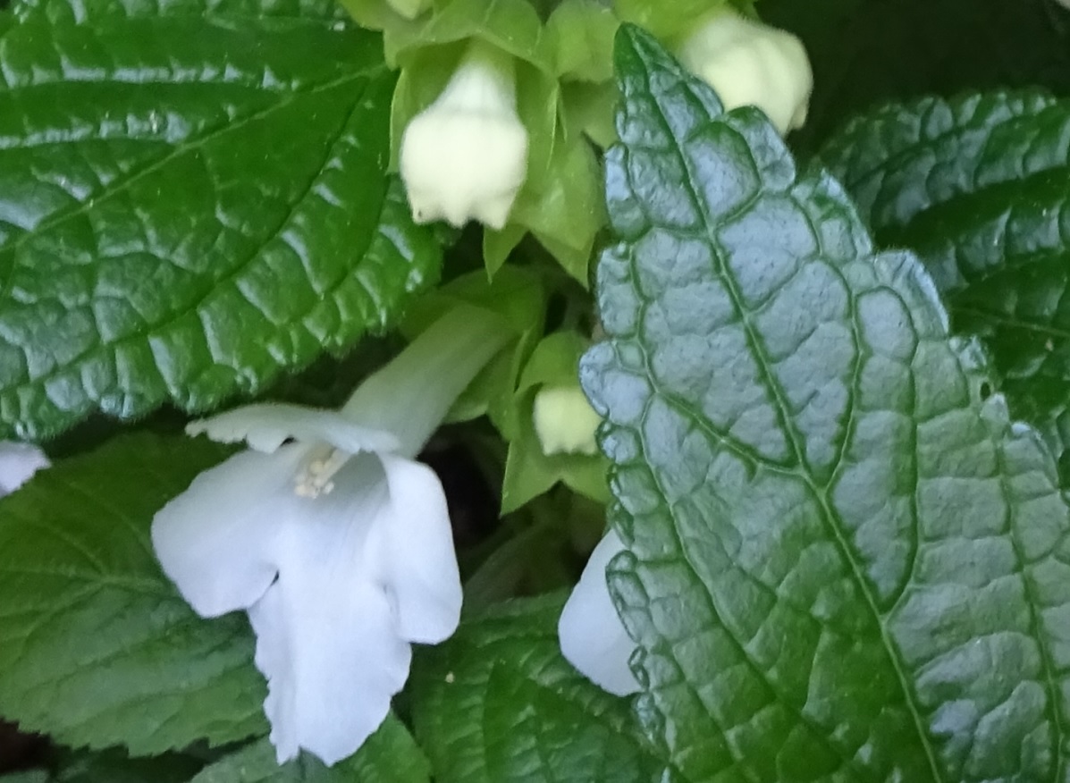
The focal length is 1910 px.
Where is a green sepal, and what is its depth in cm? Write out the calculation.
Position in the image: (527, 443)
Edges: (543, 492), (553, 333)
Size in pixels = √((553 − 543)² + (492 − 333)²) = 159 px
Physical size ≈ 1.2 cm
Depth = focal length × physical size / size in pixels = 1910 × 1.2 / 159 = 14.4 cm
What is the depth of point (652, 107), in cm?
11.5
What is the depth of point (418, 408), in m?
0.147
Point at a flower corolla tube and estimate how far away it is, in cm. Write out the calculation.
Position in the image: (332, 539)
Edges: (277, 754), (454, 311)
Size in pixels = √((454 − 277)² + (754 − 311)²) = 477 px
Physical size ≈ 3.7 cm
Depth = focal length × physical size / size in pixels = 1910 × 3.7 / 477 = 14.8 cm
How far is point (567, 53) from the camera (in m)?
0.126
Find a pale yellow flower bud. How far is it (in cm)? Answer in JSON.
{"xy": [751, 66], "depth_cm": 12.5}
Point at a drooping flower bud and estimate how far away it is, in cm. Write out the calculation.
Position in the image: (468, 146)
Edges: (450, 221), (492, 47)
Size in pixels = √((492 − 450)² + (221 − 47)²) = 179 px
Physical size ≈ 1.2 cm
Depth = focal length × physical size / size in pixels = 1910 × 1.2 / 179 = 12.8 cm
